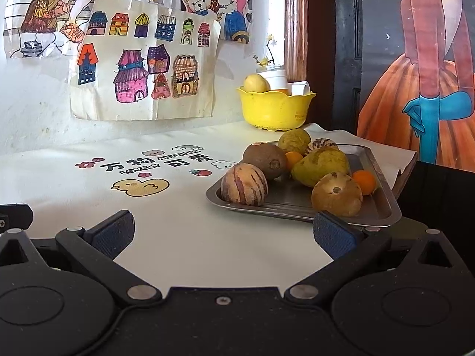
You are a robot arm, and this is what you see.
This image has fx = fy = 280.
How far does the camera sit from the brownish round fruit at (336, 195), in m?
About 0.238 meters.
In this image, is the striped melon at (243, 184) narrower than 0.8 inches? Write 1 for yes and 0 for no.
0
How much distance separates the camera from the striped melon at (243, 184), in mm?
The depth is 264 millimeters.
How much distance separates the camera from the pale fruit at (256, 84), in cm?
64.2 centimeters.
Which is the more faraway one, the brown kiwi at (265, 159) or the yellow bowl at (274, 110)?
It would be the yellow bowl.
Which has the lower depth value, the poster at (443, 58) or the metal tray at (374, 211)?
The metal tray, by the look of it.
